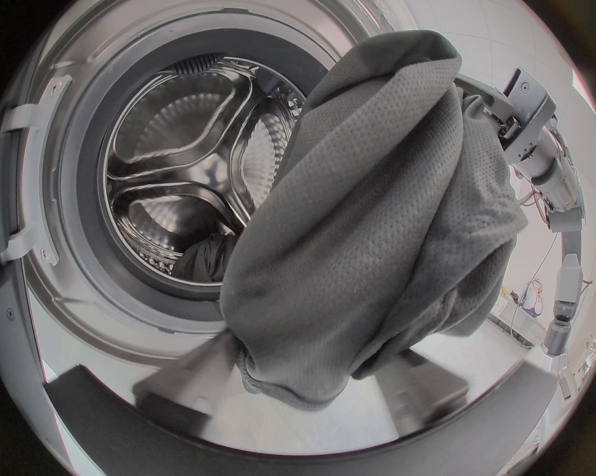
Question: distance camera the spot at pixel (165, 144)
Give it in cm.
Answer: 24.1 cm

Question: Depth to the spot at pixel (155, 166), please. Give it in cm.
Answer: 25.2 cm

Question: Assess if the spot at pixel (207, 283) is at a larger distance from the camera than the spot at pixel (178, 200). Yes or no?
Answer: no

